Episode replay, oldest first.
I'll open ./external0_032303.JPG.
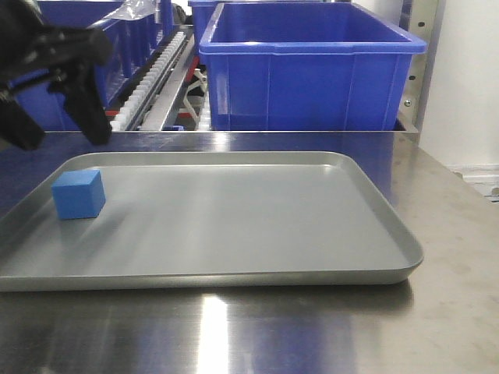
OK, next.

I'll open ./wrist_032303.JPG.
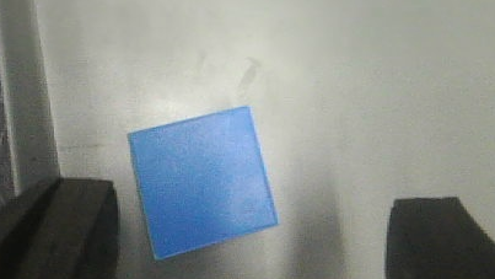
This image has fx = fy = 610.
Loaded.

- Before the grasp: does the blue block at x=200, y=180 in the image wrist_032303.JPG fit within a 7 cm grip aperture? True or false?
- True.
